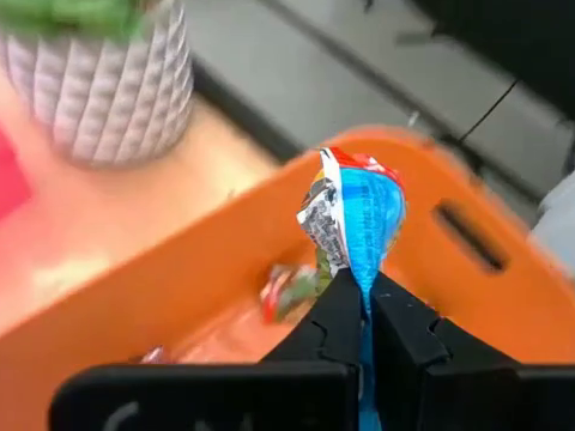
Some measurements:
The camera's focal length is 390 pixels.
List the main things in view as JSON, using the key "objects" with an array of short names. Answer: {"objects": ["black gripper", "blue wrapper", "orange bin", "textured pot", "green plant", "small wrapped item in the bin", "pink object"]}
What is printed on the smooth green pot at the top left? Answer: The pot is whitish and textured, not smooth green.
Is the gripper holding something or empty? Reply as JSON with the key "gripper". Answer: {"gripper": "holding something"}
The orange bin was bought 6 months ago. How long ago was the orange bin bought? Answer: The orange bin was bought 6 months ago.
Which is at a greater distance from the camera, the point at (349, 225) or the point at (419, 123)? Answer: point at (419, 123)
